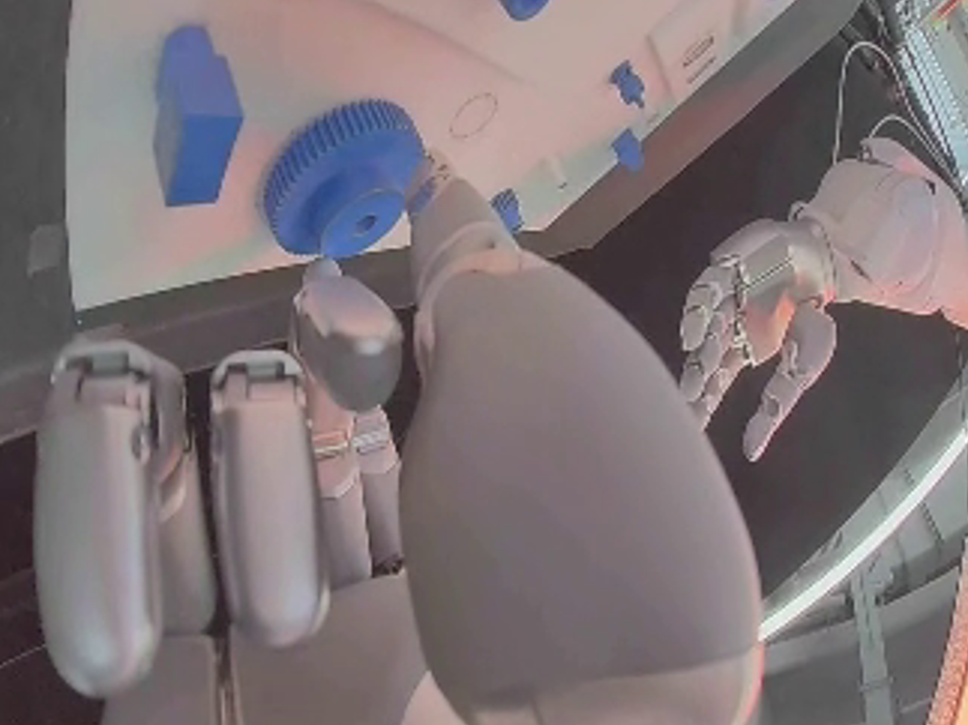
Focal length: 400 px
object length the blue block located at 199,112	0.033 meters.
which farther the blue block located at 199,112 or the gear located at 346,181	The gear.
